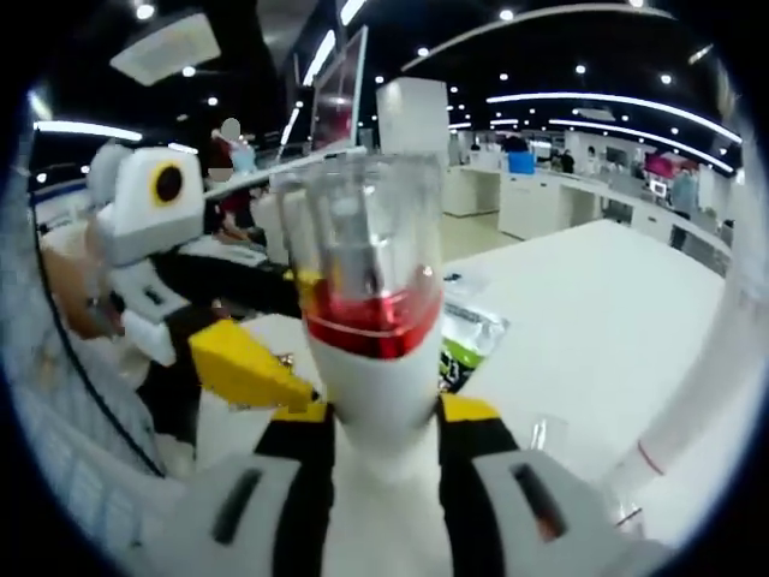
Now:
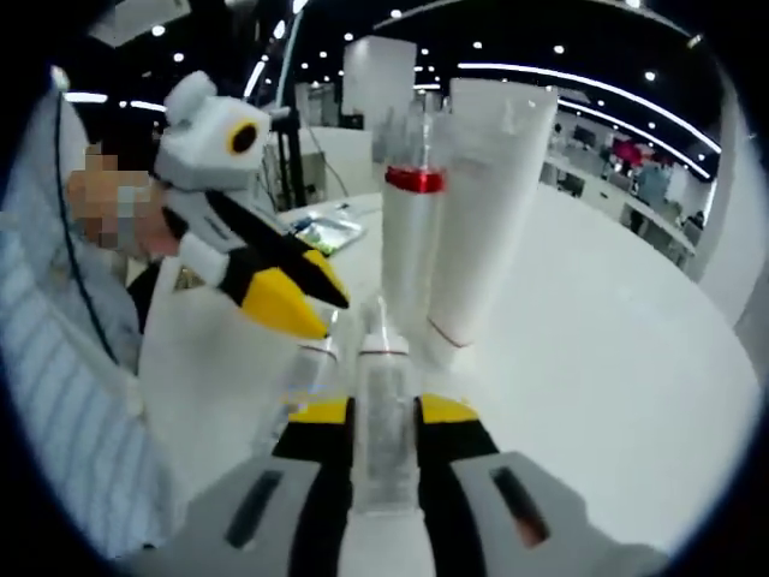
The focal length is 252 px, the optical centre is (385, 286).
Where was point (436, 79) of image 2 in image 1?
[467, 117]
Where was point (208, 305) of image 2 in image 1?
hidden
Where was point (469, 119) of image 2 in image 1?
moved
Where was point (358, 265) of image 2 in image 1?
[516, 376]
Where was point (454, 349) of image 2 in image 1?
[656, 477]
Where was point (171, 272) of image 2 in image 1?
hidden
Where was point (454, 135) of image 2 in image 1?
moved
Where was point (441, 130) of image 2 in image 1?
moved
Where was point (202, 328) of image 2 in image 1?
hidden
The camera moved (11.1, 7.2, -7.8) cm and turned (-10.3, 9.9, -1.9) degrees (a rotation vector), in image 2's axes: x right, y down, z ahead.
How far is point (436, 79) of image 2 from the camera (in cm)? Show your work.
Same point in image 1: (467, 117)
Lens distortion: too large to triangulate
Depth ≈ 395.8 cm
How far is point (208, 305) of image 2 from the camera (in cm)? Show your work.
Same point in image 1: hidden, so can't triangulate
Depth ≈ 23.0 cm
